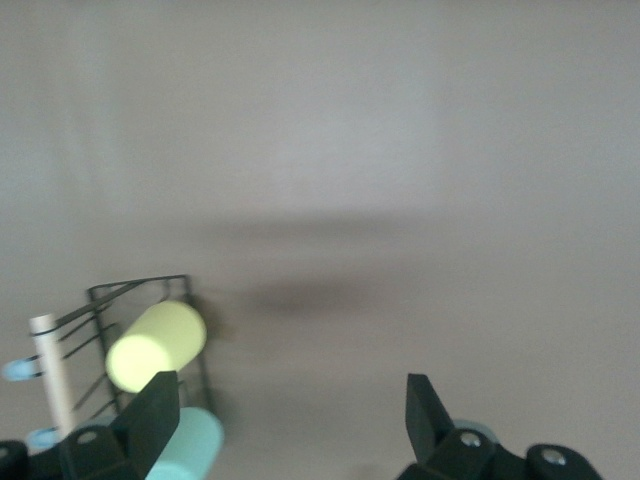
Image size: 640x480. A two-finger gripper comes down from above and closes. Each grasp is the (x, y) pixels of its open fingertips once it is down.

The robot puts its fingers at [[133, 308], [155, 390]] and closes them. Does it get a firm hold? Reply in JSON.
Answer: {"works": true}

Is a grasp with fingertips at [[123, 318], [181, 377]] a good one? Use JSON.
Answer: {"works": true}

